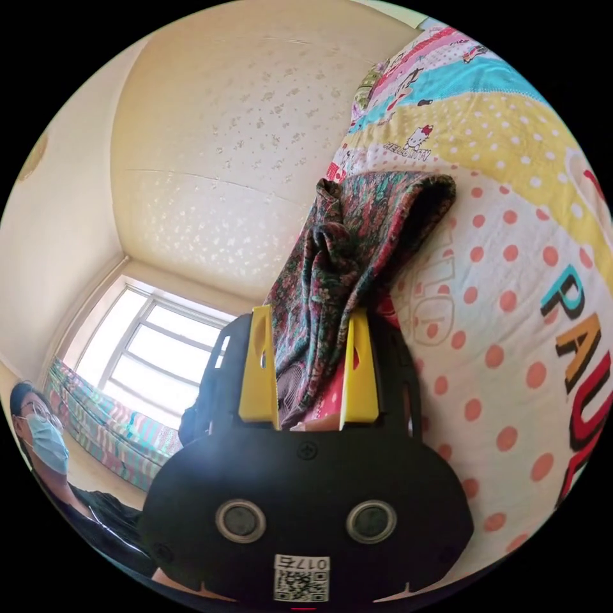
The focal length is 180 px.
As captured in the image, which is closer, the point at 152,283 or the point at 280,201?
the point at 280,201

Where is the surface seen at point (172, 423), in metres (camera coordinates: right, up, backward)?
(-1.329, -1.101, -1.300)

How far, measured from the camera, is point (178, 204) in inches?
52.93

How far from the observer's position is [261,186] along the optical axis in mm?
1251

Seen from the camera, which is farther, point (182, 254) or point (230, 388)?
point (182, 254)

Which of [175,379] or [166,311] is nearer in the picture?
[175,379]

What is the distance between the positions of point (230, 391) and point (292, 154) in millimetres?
1563

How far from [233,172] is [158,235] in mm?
1285

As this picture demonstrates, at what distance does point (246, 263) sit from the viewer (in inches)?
73.81

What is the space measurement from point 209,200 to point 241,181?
15.13 inches

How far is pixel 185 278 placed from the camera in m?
2.110

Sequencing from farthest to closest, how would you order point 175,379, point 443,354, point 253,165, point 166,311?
point 166,311, point 175,379, point 253,165, point 443,354

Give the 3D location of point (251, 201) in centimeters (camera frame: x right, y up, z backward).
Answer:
(-46.6, 97.8, -135.1)

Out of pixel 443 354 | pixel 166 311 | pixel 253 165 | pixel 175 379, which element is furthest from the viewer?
pixel 166 311

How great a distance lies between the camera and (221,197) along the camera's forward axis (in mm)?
1326

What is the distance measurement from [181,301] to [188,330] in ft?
1.322

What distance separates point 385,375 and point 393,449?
0.113 ft

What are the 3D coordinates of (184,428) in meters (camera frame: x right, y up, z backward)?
(-0.550, -0.519, -0.605)

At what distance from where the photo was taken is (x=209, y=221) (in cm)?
151.2

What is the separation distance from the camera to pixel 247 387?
69mm

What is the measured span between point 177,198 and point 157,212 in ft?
1.202

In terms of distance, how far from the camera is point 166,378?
153.4cm

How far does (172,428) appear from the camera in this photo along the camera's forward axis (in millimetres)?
1120
